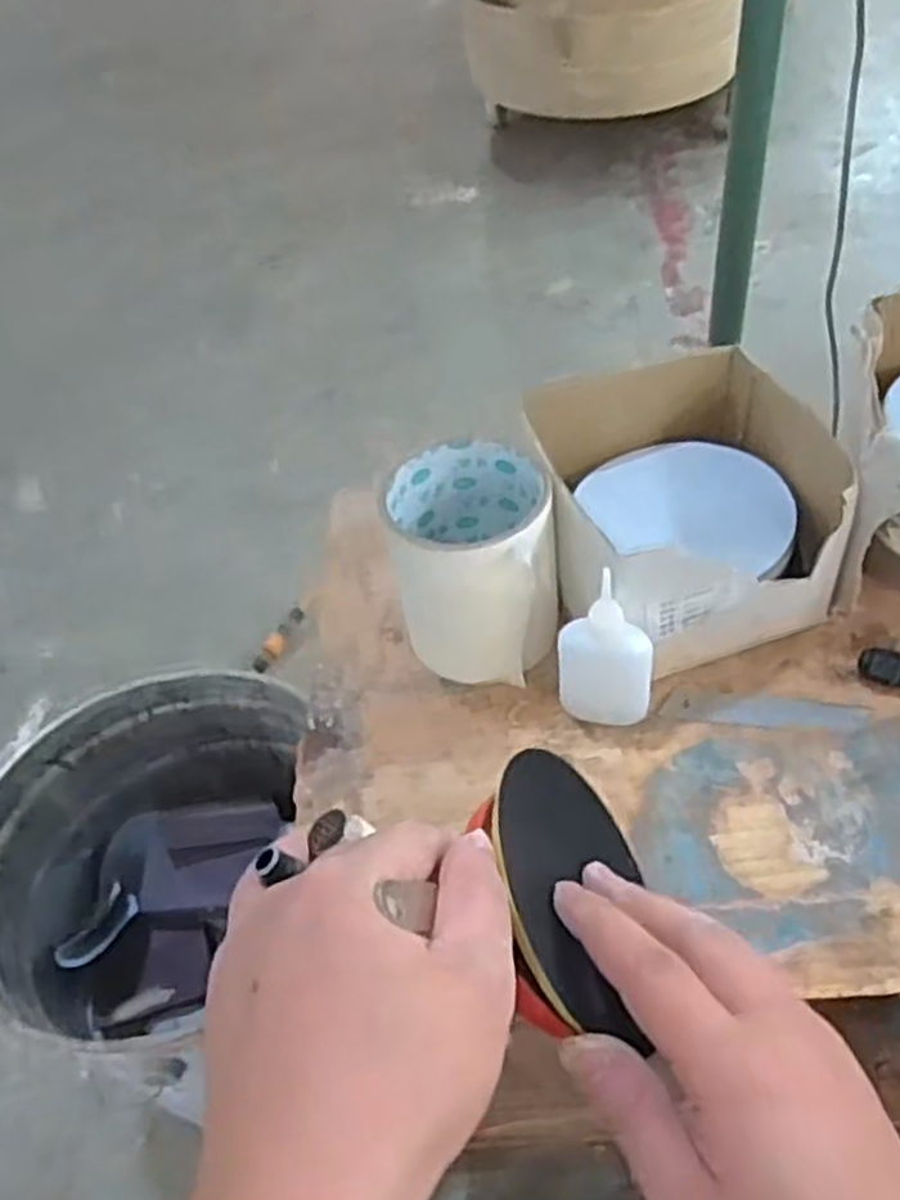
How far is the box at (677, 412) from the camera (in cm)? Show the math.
Endpoints: (555, 541), (856, 478)
Real size ≈ 16.8 cm
Size in pixels = √((856 − 555)² + (541 − 478)²) = 308 px
Focal length ≈ 920 px
Distance from the camera = focal length × real size ÷ size in pixels = 920 × 16.8 ÷ 308 = 50.2 cm
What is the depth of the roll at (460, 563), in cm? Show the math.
Endpoints: (469, 441), (469, 685)
Real size ≈ 13.0 cm
Size in pixels = 685 − 441 = 244 px
Distance from the camera = focal length × real size ÷ size in pixels = 920 × 13.0 ÷ 244 = 49.0 cm
